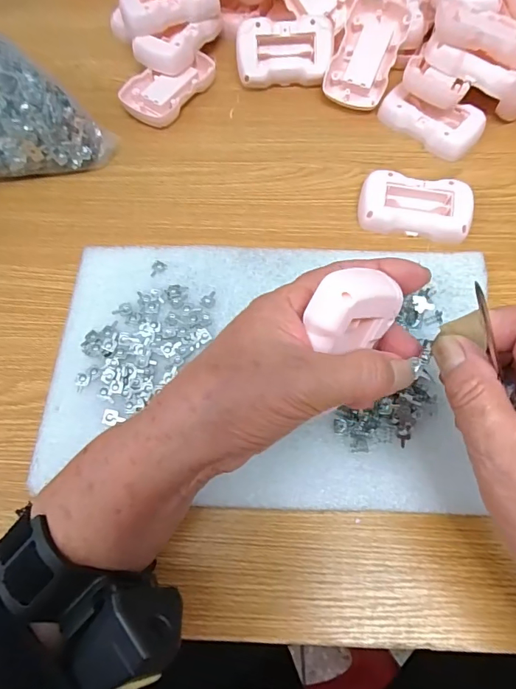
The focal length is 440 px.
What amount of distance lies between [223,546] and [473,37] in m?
0.432

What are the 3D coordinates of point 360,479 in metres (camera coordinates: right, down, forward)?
(0.064, 0.084, 0.279)

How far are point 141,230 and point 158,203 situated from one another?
0.030 m

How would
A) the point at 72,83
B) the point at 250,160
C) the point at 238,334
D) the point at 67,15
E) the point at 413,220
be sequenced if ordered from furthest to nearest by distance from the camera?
1. the point at 67,15
2. the point at 72,83
3. the point at 250,160
4. the point at 413,220
5. the point at 238,334

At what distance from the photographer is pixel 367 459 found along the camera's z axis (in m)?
0.283

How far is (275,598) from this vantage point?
0.866 feet

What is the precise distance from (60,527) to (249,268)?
0.215 metres

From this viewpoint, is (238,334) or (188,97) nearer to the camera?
(238,334)

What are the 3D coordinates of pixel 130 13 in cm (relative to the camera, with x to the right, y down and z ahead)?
(-11.4, -29.4, 39.6)

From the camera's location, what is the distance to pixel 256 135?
0.401m

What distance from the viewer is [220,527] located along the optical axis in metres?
0.277

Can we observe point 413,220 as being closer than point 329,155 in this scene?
Yes

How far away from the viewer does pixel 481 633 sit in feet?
0.840

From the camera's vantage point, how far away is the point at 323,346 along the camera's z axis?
21.5cm

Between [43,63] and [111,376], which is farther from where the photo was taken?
[43,63]

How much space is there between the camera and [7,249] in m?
0.363

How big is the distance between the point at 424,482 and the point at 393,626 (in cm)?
8.4

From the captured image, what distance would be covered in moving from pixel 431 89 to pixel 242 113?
0.542 feet

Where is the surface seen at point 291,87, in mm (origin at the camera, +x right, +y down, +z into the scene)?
(32, -244, 422)

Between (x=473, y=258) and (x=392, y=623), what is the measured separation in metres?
0.254

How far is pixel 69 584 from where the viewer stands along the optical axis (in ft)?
0.655

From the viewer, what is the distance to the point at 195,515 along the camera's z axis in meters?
0.279

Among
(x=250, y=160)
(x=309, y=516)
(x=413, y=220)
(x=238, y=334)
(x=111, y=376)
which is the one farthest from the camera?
(x=250, y=160)
